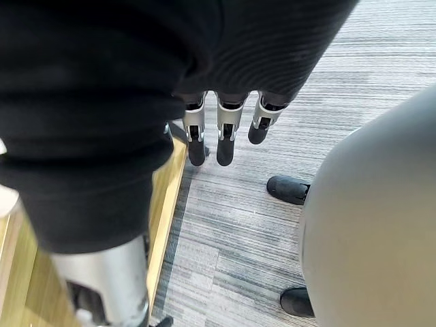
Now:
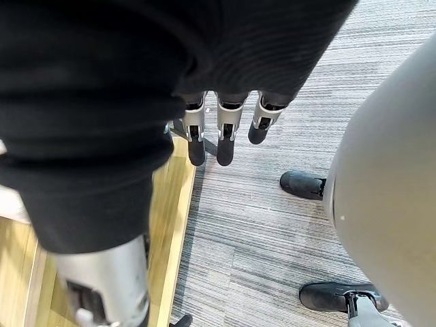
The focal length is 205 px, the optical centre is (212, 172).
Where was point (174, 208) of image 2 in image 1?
[159, 208]
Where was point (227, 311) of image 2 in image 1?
[209, 314]
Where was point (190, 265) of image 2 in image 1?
[173, 266]
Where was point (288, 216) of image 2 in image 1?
[273, 220]
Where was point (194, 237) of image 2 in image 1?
[179, 237]
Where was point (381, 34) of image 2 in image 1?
[373, 44]
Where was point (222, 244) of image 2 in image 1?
[207, 246]
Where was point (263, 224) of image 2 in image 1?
[249, 227]
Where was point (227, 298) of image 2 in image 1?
[209, 300]
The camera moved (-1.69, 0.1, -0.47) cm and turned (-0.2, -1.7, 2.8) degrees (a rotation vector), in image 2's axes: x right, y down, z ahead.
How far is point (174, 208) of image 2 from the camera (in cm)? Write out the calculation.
In image 1: (159, 208)
Lens distortion: small
With the camera's turn undone = (159, 208) rotated by (0.2, 1.7, -2.8) degrees = (167, 209)
Disparity in x = 167 − 174 = -7 px, too small to triangulate
Estimated depth ≈ 56.4 cm
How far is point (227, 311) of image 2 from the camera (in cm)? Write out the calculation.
In image 1: (209, 314)
Lens distortion: small
With the camera's turn undone = (209, 314) rotated by (0.2, 1.7, -2.8) degrees = (222, 313)
Disparity in x = 222 − 227 = -5 px, too small to triangulate
Estimated depth ≈ 57.0 cm
